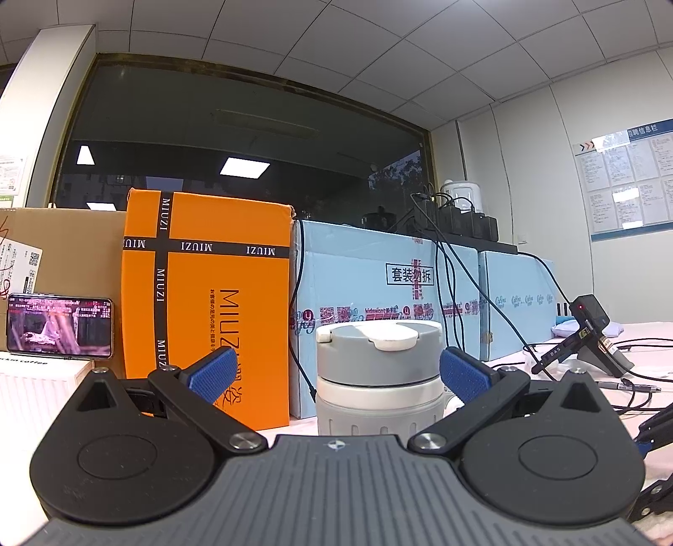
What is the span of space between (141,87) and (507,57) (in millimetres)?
2779

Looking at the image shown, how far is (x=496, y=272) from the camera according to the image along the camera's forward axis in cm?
74.5

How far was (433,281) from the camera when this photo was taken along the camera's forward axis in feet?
1.951

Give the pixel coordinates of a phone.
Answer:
(59, 326)

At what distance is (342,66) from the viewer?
2.077 m

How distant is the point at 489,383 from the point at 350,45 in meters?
2.417

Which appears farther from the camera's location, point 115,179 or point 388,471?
point 115,179

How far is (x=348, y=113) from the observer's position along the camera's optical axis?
2577mm

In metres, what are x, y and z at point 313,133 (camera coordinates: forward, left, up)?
(2.819, 0.236, 1.361)

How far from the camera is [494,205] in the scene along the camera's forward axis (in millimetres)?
2475

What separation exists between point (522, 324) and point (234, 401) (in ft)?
2.623

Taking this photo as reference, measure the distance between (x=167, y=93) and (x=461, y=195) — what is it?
2.416m

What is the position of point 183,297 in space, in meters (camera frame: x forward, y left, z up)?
(0.318, 0.169, -0.025)

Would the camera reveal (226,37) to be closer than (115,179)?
Yes

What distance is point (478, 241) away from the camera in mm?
722

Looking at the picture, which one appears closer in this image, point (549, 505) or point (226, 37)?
point (549, 505)

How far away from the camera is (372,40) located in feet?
5.811

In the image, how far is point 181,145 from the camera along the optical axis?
2408mm
